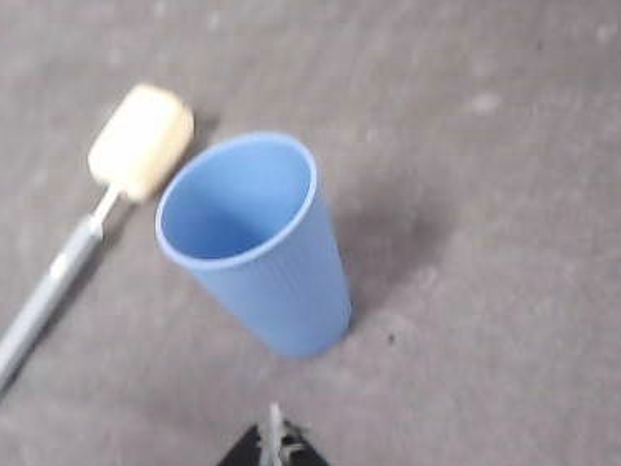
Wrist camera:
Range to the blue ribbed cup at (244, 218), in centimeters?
40.8

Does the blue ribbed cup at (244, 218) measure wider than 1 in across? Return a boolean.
True

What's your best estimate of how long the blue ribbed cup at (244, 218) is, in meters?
0.114

